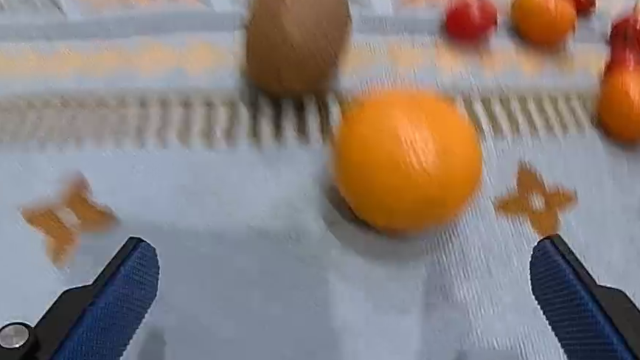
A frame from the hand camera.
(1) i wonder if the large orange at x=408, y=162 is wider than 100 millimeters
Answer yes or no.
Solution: no
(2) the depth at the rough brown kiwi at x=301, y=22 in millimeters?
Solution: Depth: 186 millimeters.
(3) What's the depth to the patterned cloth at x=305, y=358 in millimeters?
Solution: Looks like 134 millimeters.
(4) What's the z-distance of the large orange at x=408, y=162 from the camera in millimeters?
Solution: Maybe 145 millimeters.
